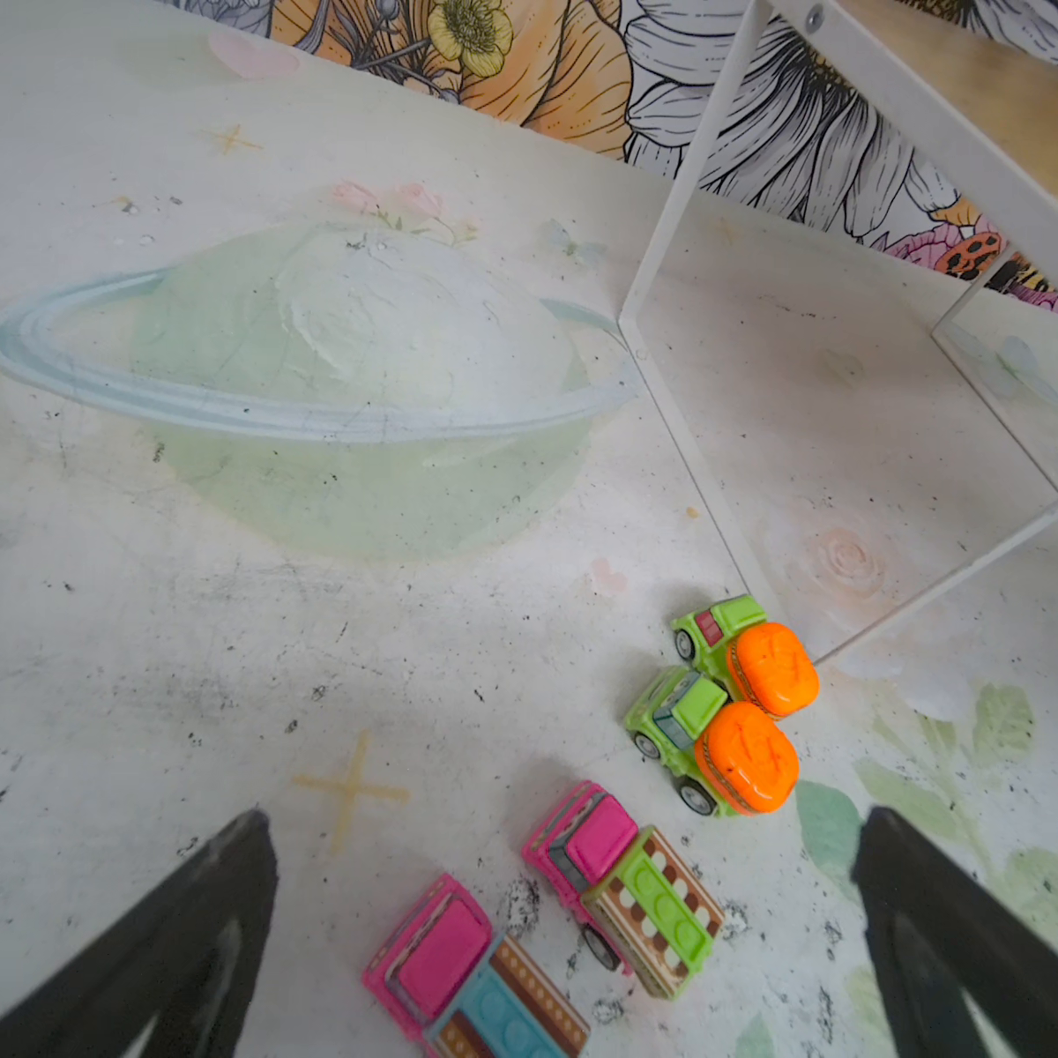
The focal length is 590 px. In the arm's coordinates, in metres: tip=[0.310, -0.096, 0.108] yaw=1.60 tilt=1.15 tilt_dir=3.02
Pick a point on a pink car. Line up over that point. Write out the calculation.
Pink car: pixel (587, 831)
Where the gripper would land: (477, 908)
Offset right in the image ≈ 0.029 m
Offset up in the image ≈ 0.017 m
Image right, in the arm's axes = (cos(yaw), sin(yaw)) = (cos(1.60), sin(1.60)) = (-0.029, 1.000)
Image up, in the arm's axes = (-sin(yaw), cos(yaw)) = (-1.000, -0.029)
Move = offset right × image right + offset up × image up = 0.029 × (-0.029, 1.000) + 0.017 × (-1.000, -0.029) = (-0.018, 0.029) m
Target = tip + move = (0.310, -0.096) + (-0.018, 0.029) = (0.292, -0.067) m
Length of the move = √((-0.018)² + 0.029²) = 0.034 m
Already lined up (within 0.02 m)? 0.034 ≥ 0.02, so no
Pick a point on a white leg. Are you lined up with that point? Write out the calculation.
White leg: pixel (670, 211)
Where the gripper would land: (477, 908)
Offset right in the image ≈ 0.064 m
Offset up in the image ≈ 0.266 m
Image right, in the arm's axes = (cos(yaw), sin(yaw)) = (cos(1.60), sin(1.60)) = (-0.029, 1.000)
Image up, in the arm's axes = (-sin(yaw), cos(yaw)) = (-1.000, -0.029)
Move = offset right × image right + offset up × image up = 0.064 × (-0.029, 1.000) + 0.266 × (-1.000, -0.029) = (-0.268, 0.056) m
Target = tip + move = (0.310, -0.096) + (-0.268, 0.056) = (0.042, -0.040) m
Length of the move = √((-0.268)² + 0.056²) = 0.274 m
Lined up (within 0.02 m)? 0.274 ≥ 0.02, so no
